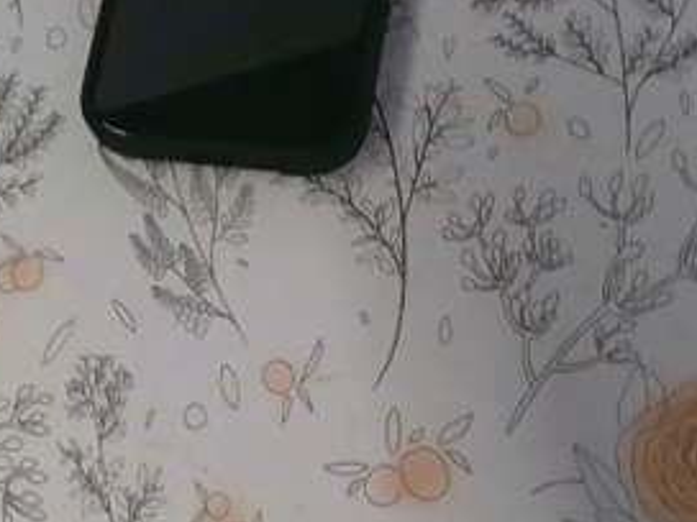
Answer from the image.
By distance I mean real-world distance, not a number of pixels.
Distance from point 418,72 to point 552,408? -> 94 mm.
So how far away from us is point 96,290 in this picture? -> 282 mm.
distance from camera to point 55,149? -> 296 mm.
